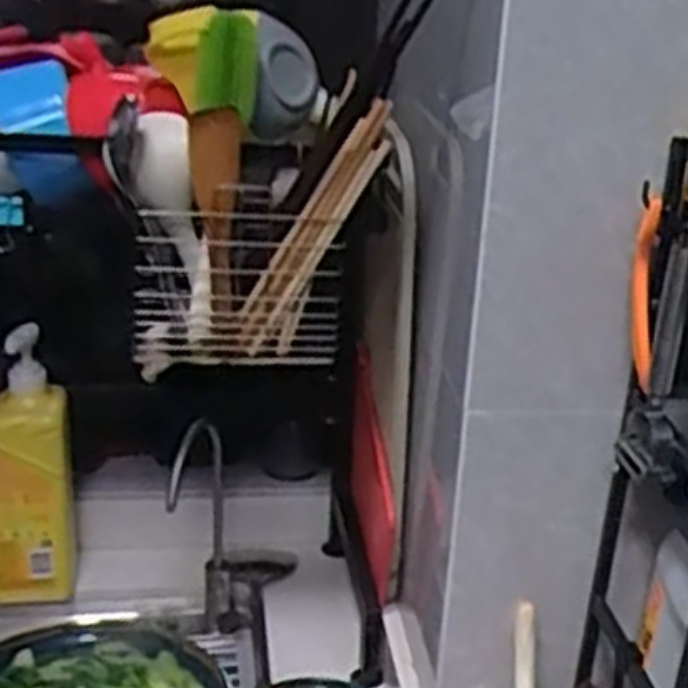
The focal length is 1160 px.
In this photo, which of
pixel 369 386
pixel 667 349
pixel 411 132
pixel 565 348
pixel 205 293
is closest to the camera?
pixel 667 349

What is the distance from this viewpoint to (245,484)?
1.331 metres

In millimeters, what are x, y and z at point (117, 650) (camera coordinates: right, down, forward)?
(-220, 298, 1133)

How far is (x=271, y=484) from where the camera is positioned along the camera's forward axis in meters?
1.352

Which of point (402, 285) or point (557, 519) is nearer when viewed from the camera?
point (557, 519)

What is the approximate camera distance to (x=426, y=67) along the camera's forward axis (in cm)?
99.4

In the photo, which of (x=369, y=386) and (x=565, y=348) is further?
(x=369, y=386)

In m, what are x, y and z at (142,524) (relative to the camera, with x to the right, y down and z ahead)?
(-0.230, 0.206, 1.338)

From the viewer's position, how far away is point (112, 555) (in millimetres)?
1346

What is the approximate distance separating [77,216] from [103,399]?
32.5 centimetres

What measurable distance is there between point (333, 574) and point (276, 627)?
0.108 metres

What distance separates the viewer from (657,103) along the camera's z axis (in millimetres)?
785

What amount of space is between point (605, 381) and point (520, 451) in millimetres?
85

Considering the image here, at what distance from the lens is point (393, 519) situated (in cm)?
110.1

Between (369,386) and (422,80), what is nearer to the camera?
(422,80)

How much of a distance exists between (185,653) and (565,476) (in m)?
0.467

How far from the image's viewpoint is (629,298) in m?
0.834

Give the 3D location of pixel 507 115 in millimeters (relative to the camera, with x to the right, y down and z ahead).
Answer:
(111, -154, 785)

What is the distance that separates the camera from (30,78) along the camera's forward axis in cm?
100.4

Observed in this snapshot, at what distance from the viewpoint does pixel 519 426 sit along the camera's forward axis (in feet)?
2.887

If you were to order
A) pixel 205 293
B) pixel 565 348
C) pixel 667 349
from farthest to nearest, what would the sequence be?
1. pixel 205 293
2. pixel 565 348
3. pixel 667 349

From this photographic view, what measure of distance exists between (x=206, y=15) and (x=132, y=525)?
0.636 meters

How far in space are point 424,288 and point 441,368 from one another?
3.07 inches
